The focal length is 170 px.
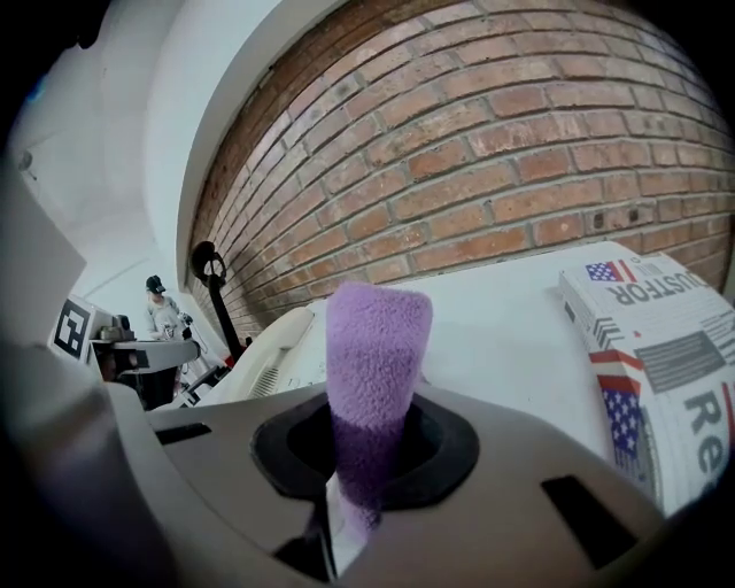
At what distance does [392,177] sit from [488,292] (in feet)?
0.896

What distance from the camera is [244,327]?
3.771 ft

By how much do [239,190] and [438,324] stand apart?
0.755 metres

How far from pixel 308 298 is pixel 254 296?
428mm

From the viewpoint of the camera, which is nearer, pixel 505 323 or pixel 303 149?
pixel 505 323

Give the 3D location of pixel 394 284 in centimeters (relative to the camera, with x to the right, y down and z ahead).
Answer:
(6.0, -1.9, 41.9)

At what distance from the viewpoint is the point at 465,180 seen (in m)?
0.255

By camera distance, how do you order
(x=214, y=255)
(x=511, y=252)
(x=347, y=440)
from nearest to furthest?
(x=347, y=440) < (x=511, y=252) < (x=214, y=255)

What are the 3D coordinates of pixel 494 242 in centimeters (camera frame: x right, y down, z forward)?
(23.7, -9.4, 28.3)

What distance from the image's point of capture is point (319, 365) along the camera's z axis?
0.488 feet

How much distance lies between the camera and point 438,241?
12.99 inches

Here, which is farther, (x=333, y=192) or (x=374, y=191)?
(x=333, y=192)

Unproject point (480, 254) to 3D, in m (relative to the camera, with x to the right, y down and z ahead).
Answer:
(0.218, -0.074, 0.304)

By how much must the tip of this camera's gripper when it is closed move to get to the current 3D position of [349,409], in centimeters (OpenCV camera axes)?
(-0.1, -0.9, -4.9)

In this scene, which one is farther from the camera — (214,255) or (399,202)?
(214,255)

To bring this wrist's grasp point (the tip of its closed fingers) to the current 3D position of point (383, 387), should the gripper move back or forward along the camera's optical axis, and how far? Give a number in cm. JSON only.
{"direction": "back", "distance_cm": 4.9}

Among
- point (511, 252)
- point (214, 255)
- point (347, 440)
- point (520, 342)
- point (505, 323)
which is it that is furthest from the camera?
point (214, 255)

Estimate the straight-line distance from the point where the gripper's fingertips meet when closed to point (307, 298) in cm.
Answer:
53.6

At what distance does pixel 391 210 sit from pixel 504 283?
252mm

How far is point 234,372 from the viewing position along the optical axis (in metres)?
0.152

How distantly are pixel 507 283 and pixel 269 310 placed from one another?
0.909 meters

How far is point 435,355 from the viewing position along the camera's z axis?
180 millimetres

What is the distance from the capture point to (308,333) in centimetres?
19.9

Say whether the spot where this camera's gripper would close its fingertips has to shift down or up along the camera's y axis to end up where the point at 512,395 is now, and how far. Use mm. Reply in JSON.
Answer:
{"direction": "down", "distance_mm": 29}

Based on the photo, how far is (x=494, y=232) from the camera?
274mm

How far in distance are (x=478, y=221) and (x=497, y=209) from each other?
4.2cm

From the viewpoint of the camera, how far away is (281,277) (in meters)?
0.605
